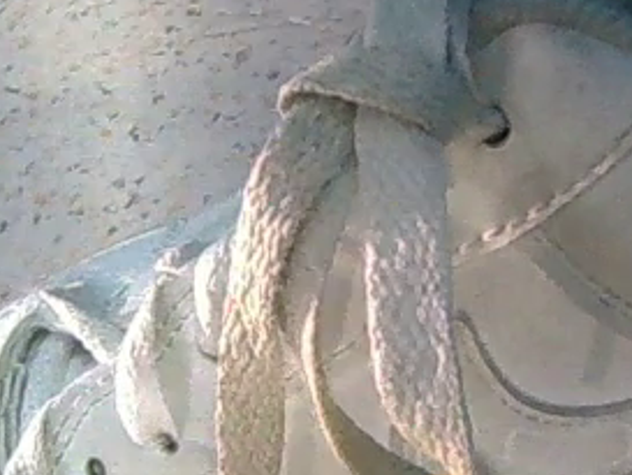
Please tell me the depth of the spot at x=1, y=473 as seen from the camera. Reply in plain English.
Approximately 14.4 cm.
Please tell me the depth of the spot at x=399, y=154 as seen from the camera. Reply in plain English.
Approximately 8.5 cm.
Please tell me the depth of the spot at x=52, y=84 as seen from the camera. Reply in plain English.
Approximately 29.4 cm.
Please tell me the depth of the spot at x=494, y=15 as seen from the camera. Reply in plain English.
Approximately 9.3 cm.
